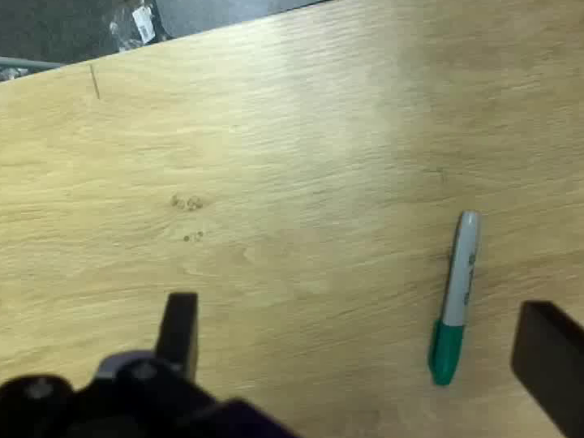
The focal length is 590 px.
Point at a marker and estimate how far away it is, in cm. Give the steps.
Pixel: (446, 343)
Edges: (438, 384), (472, 211)
Size in pixels = √((472 − 438)² + (384 − 211)²) = 176 px
True size ≈ 13.7 cm
Distance = focal length × true size / size in pixels = 590 × 13.7 / 176 = 45.9 cm
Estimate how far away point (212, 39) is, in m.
0.42
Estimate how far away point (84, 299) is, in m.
0.47
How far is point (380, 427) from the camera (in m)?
0.48
